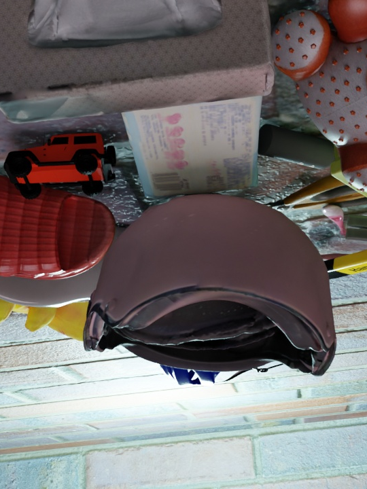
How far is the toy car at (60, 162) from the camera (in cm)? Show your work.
Edge pixels: (3, 167), (116, 160)
Physical size across the view ≈ 10.6 cm
Size in pixels = √((116 - 3)² + (167 - 160)²) = 113 px
Focal length ≈ 620 px
Distance from the camera = focal length × physical size / size in pixels = 620 × 10.6 / 113 = 58.2 cm
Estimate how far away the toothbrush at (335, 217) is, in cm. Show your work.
Edge pixels: (323, 206), (346, 233)
Physical size across the view ≈ 4.3 cm
Size in pixels = √((346 - 323)² + (233 - 206)²) = 35 px
Distance from the camera = focal length × physical size / size in pixels = 620 × 4.3 / 35 = 76.2 cm
